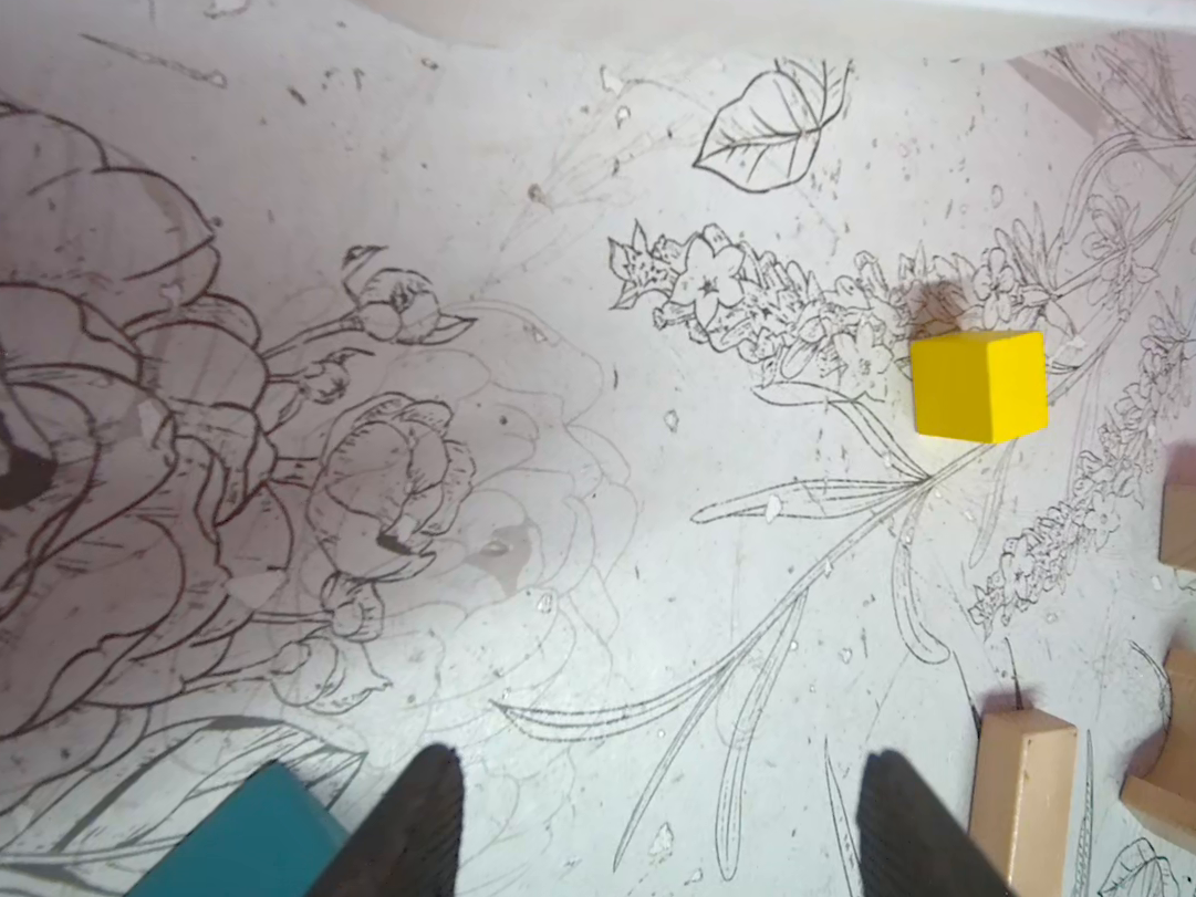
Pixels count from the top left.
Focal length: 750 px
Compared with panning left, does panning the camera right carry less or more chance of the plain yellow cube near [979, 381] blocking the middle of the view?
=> more
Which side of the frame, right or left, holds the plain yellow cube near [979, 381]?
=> right
